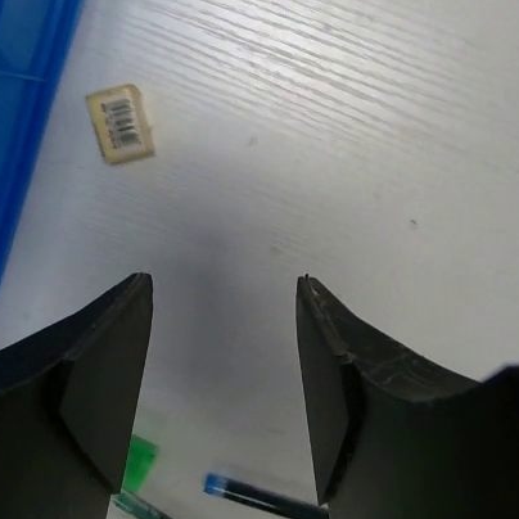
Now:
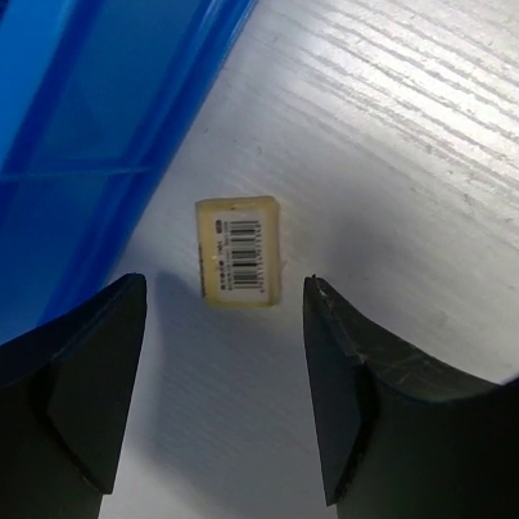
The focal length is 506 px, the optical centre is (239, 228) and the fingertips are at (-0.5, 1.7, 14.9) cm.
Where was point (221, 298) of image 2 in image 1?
[116, 155]
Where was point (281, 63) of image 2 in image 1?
out of view
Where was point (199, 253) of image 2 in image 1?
[94, 129]
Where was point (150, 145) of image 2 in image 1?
[46, 62]
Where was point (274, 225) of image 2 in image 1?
[139, 104]
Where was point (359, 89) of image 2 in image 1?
[174, 7]
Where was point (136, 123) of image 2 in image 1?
[36, 45]
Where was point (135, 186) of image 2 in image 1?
[41, 92]
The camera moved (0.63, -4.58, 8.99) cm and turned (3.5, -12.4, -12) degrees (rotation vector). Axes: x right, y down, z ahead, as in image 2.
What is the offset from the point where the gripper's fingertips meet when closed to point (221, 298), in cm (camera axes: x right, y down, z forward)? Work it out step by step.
In image 1: (116, 155)
Lens distortion: small
Corrected for the turn = (116, 155) rotated by (-3.5, 12.4, 12) degrees = (242, 176)
Parallax in y = 176 − 298 = -122 px
Pixels from centre = 176 − 228 = -52 px
Depth = (focal length × move down − pixels from centre × move ahead) / parallax = (506 × (-4.58) − (-52) × 8.99) / (-122) = (-2317.48 − (-467.48)) / (-122) = -1850 / (-122) = 15.2 cm
Right of the camera = (x − centre x) × depth / focal length = (221 − 239) × 15.2 / 506 = -0.5 cm
Down from the camera = (y − centre y) × depth / focal length = (298 − 228) × 15.2 / 506 = 2.1 cm
From the fingertips = (right, down, depth) − fingertips = (-0.5, 2.1, 15.2) − (-0.5, 1.7, 14.9) = (0.0, 0.4, 0.3) cm
Between the fingers? yes
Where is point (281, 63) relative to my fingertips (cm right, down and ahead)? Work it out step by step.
In image 1: out of view, so can't triangulate
Depth by eye ≈ 15.0 cm
Right of the camera = (x − centre x) × depth / focal length = (281 − 239) × 15.0 / 506 = 1.2 cm
Down from the camera = (y − centre y) × depth / focal length = (63 − 228) × 15.0 / 506 = -4.9 cm
From the fingertips = (right, down, depth) − fingertips = (1.2, -4.9, 15.0) − (-0.5, 1.7, 14.9) = (1.7, -6.6, 0.1) cm
Between the fingers? no
